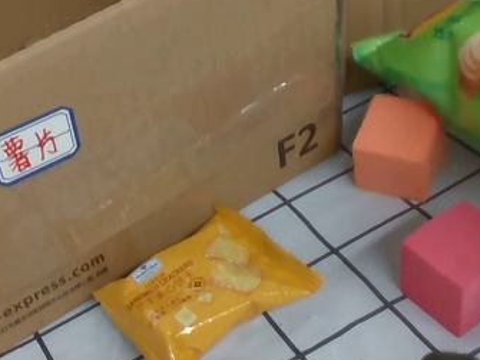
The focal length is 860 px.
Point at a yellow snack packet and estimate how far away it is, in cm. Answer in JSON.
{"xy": [227, 274], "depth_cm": 38.6}
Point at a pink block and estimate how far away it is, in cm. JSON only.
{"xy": [463, 263], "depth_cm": 35.4}
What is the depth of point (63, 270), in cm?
39.3
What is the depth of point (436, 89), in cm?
41.9
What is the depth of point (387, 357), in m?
0.370
